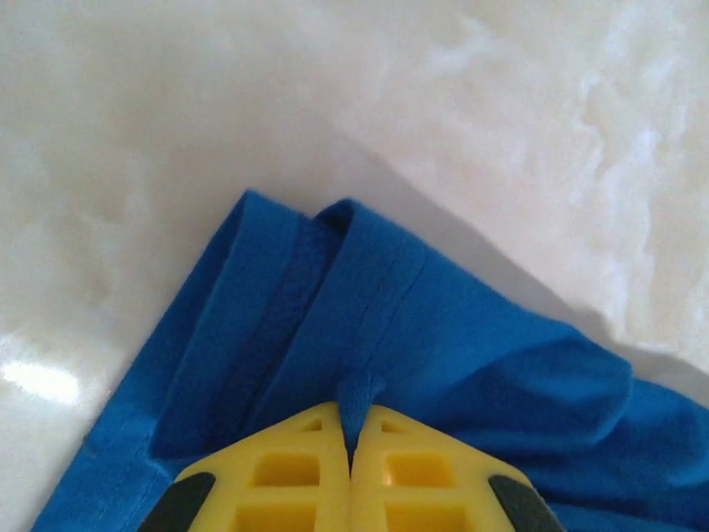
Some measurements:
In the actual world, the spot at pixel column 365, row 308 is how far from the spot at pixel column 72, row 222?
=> 6 centimetres
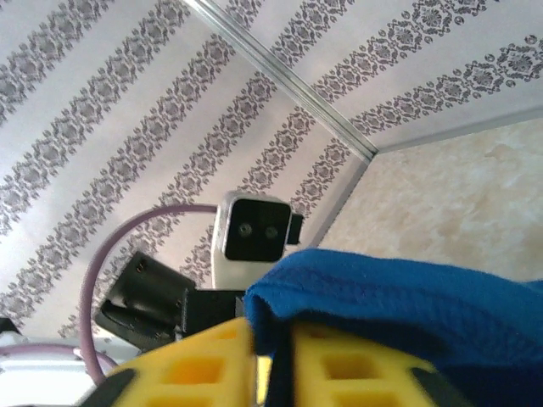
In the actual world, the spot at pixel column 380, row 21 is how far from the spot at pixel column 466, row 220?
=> 36 centimetres
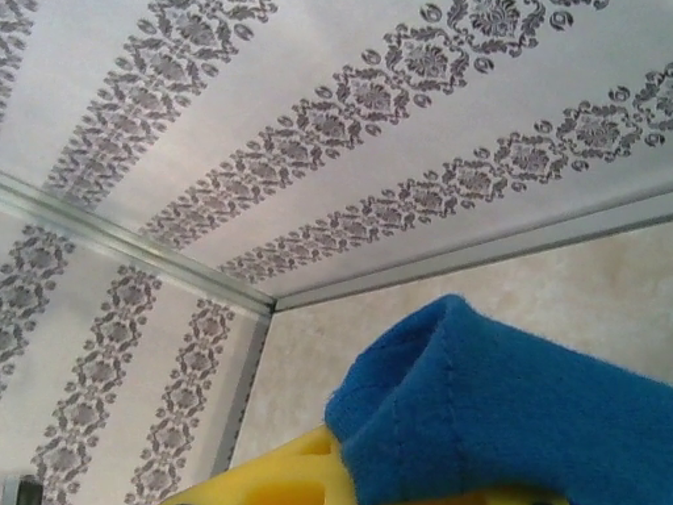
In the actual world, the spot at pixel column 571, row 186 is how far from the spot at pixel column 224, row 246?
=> 49 centimetres
